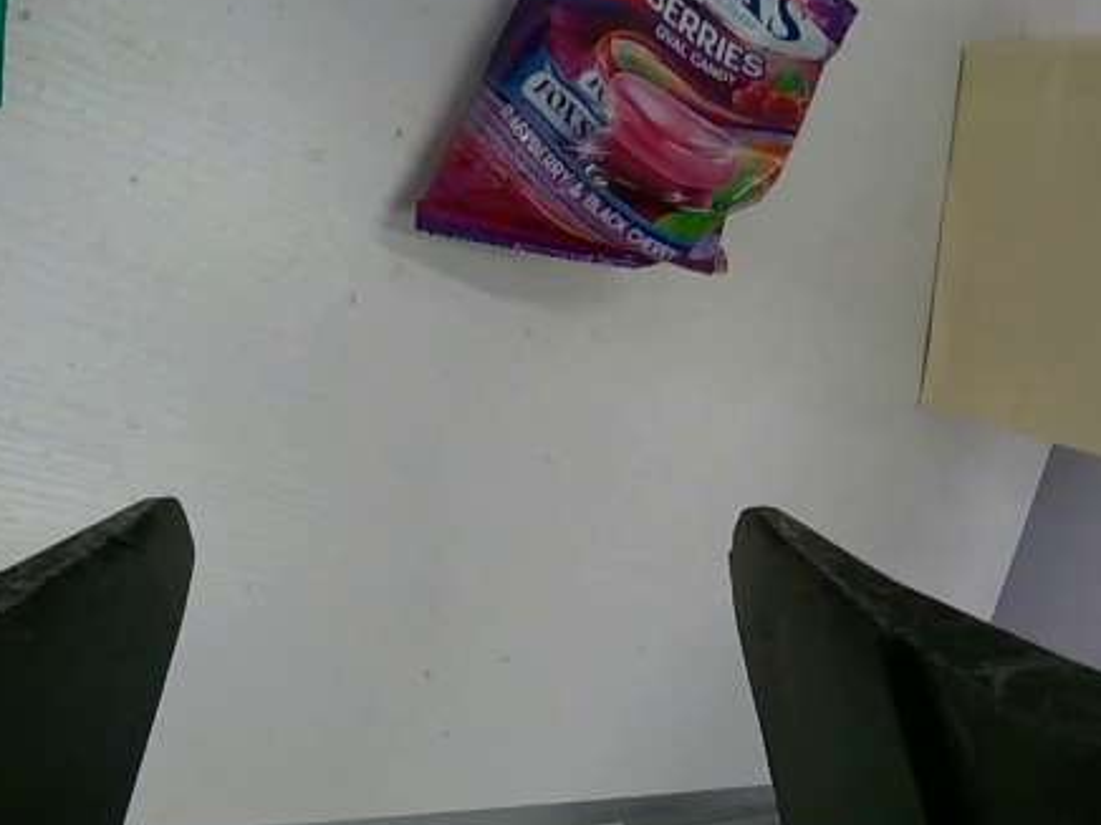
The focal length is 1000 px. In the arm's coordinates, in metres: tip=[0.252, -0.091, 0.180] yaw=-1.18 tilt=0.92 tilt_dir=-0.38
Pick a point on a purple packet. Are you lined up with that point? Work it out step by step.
Purple packet: at (670, 39)
Going straight down, the gripper lands at: (59, 350)
Offset right in the image ~ 0.201 m
Offset up in the image ~ 0.088 m
Image right, in the arm's axes = (cos(yaw), sin(yaw)) = (cos(-1.18), sin(-1.18)) = (0.381, -0.925)
Image up, in the arm's axes = (-sin(yaw), cos(yaw)) = (0.925, 0.381)
Move = offset right * image right + offset up * image up = 0.201 * (0.381, -0.925) + 0.088 * (0.925, 0.381) = (0.158, -0.152) m
Target = tip + move = (0.252, -0.091) + (0.158, -0.152) = (0.410, -0.243) m
Distance to move = sqrt(0.158**2 + (-0.152)**2) = 0.219 m
Lined up (within 0.02 m)? 0.219 >= 0.02, so no
